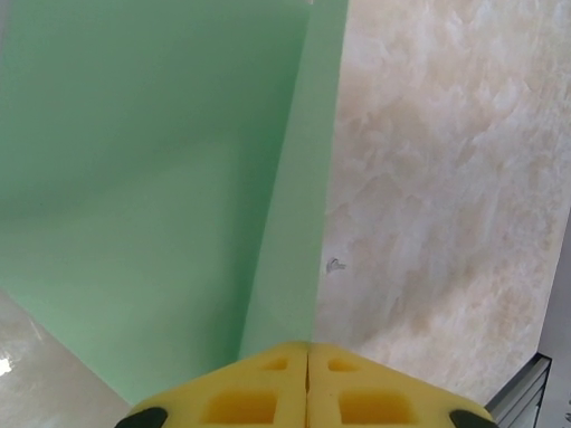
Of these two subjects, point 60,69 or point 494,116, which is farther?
point 494,116

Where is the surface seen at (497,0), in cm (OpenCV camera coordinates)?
(13.4, -13.5, 26.6)

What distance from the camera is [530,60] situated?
32.3 cm

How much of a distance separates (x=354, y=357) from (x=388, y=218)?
0.164 metres

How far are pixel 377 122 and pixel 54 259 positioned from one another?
0.150 m

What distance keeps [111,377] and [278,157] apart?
9.7cm

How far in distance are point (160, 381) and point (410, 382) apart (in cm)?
11.7

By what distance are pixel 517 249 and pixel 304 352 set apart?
1.274 ft

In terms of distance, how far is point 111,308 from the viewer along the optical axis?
0.142 m

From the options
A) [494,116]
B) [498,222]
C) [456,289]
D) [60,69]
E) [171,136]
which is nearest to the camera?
[60,69]

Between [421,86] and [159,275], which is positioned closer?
[159,275]

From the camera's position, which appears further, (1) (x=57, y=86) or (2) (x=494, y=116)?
(2) (x=494, y=116)

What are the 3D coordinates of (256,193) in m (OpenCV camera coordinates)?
(-0.011, -0.008, 0.171)

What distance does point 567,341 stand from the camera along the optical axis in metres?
0.614

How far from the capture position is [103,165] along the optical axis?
5.07 inches

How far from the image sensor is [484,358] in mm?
415

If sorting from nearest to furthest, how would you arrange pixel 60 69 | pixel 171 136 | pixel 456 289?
pixel 60 69 → pixel 171 136 → pixel 456 289

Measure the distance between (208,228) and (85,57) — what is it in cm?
6.8

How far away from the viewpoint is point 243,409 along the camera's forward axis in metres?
0.073

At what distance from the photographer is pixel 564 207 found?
1.615ft

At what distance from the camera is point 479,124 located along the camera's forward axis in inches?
11.35

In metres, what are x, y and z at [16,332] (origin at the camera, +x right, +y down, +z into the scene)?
(-0.074, 0.033, 0.125)

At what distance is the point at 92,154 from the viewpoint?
0.126 meters
